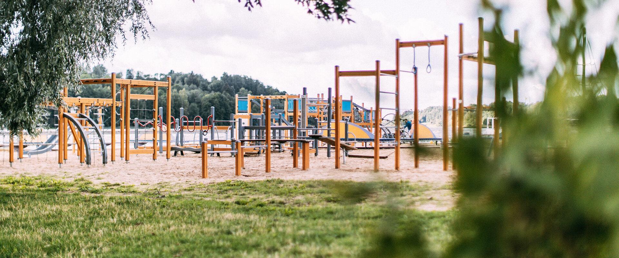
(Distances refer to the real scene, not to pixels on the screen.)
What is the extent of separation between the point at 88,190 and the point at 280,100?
203ft

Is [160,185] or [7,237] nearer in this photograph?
[7,237]

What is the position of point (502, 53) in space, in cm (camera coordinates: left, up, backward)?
(-19, 7, -50)

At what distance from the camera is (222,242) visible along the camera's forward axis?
15.1 ft

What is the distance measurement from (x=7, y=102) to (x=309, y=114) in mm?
17496

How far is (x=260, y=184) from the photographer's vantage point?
9.12 metres

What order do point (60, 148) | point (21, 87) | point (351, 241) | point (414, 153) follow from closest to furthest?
point (414, 153)
point (351, 241)
point (21, 87)
point (60, 148)

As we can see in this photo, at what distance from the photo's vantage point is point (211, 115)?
19.4 meters

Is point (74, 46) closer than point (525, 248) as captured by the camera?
No

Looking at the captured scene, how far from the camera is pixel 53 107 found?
1241 centimetres

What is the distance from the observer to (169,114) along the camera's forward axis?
15734 millimetres

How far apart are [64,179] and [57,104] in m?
2.60

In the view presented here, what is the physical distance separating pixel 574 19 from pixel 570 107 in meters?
0.11

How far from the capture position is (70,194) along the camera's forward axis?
329 inches

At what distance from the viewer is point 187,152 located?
2225 cm

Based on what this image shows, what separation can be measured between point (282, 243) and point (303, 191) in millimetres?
3616

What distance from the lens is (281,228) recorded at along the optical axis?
16.6 ft

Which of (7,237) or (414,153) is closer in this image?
(414,153)

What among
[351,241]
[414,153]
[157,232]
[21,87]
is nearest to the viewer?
[414,153]

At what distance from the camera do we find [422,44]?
34.7 ft

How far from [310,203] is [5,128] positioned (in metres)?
5.67

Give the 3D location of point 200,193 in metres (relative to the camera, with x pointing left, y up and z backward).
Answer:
(1.81, -1.06, -8.38)

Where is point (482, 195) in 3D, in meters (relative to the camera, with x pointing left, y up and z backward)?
(-0.17, -0.07, -0.51)
